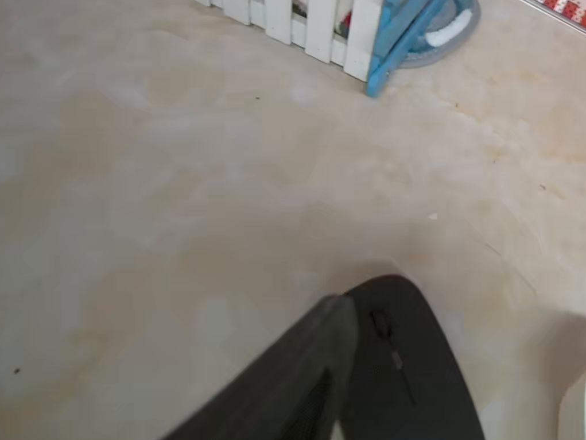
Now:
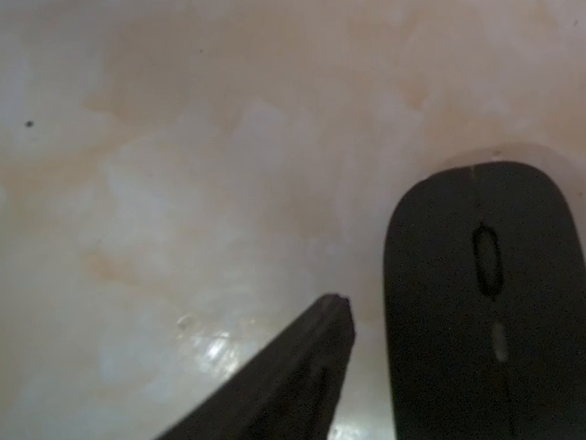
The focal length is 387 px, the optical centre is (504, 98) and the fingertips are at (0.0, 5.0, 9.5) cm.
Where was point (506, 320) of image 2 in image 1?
[398, 349]
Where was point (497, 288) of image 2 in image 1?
[389, 335]
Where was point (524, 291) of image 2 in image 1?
[405, 334]
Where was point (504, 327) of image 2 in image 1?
[398, 352]
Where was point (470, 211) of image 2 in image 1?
[367, 303]
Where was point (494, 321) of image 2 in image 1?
[391, 350]
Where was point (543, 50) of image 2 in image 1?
[386, 217]
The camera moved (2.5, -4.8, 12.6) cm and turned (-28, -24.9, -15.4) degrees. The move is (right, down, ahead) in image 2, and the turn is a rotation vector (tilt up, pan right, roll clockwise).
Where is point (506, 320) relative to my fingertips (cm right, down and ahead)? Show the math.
Match in image 1: (398, 349)
Lens distortion: small
Corrected for the turn = (398, 349) rotated by (28, 24.9, 15.4) degrees = (545, 118)
Parallax in y = 118 - 320 = -202 px
Pixels from centre = 118 - 98 = 20 px
Depth = (focal length * move down - pixels from centre * move ahead) / parallax = (387 * (-4.8) - 20 * 12.6) / (-202) = (-1857.6 - 252) / (-202) = -2109.6 / (-202) = 10.4 cm
Right of the camera ~ 0.1 cm
Down from the camera ~ 5.6 cm
Offset = (right, down, depth) - fingertips = (0.1, 5.6, 10.4) - (0.0, 5.0, 9.5) = (0.1, 0.6, 0.9) cm
Between the fingers? maybe
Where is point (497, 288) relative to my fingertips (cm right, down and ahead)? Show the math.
Match in image 1: (389, 335)
Lens distortion: small
Corrected for the turn = (389, 335) rotated by (28, 24.9, 15.4) degrees = (540, 106)
Parallax in y = 106 - 288 = -182 px
Pixels from centre = 106 - 98 = 8 px
Depth = (focal length * move down - pixels from centre * move ahead) / parallax = (387 * (-4.8) - 8 * 12.6) / (-182) = (-1857.6 - 100.8) / (-182) = -1958.4 / (-182) = 10.8 cm
Right of the camera ~ -0.2 cm
Down from the camera ~ 5.0 cm
Offset = (right, down, depth) - fingertips = (-0.2, 5.0, 10.8) - (0.0, 5.0, 9.5) = (-0.2, 0.0, 1.3) cm
Between the fingers? maybe
